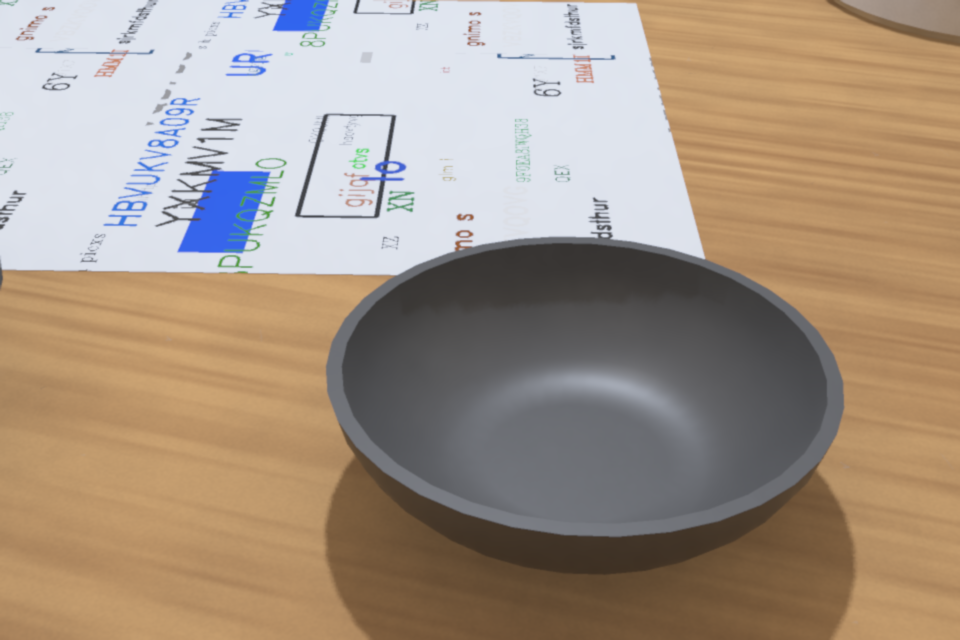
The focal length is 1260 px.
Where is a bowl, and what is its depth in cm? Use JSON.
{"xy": [584, 401], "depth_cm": 27.1}
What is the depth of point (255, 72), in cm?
43.5
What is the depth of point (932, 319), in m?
0.306
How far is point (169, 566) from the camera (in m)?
0.234
